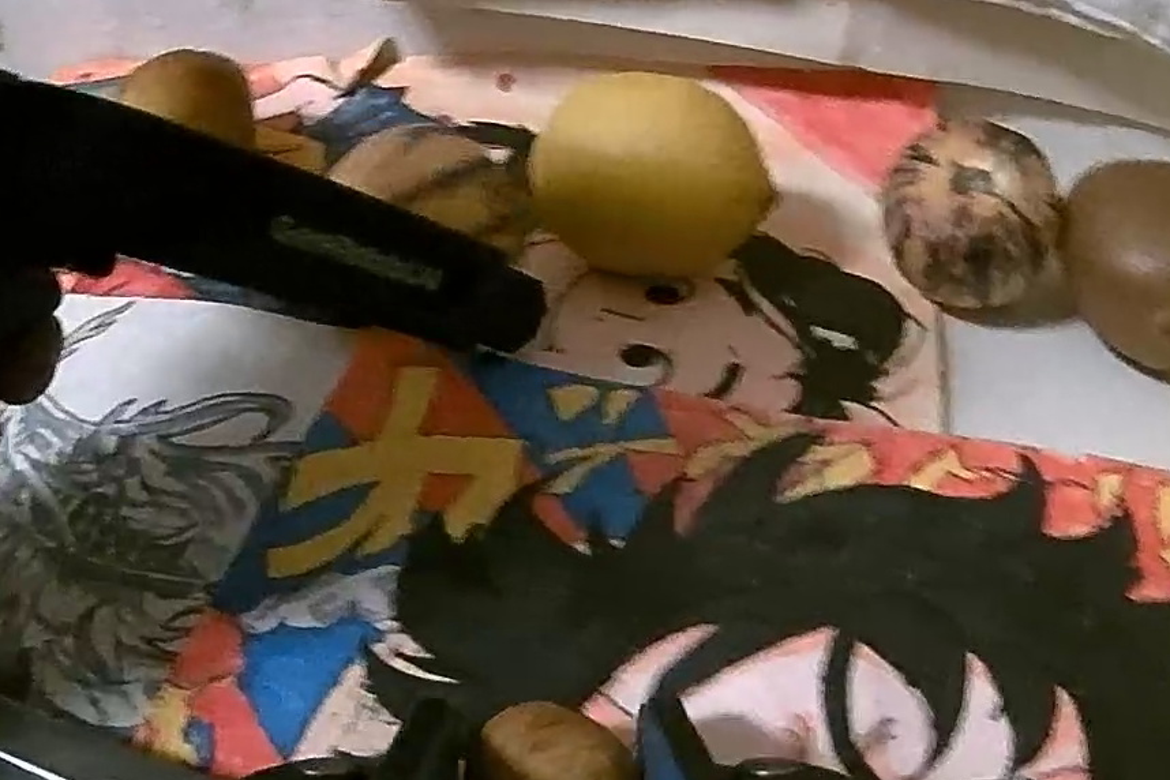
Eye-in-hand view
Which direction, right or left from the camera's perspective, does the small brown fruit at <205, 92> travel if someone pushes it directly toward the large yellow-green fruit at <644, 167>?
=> right
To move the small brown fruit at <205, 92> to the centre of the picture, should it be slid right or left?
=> right
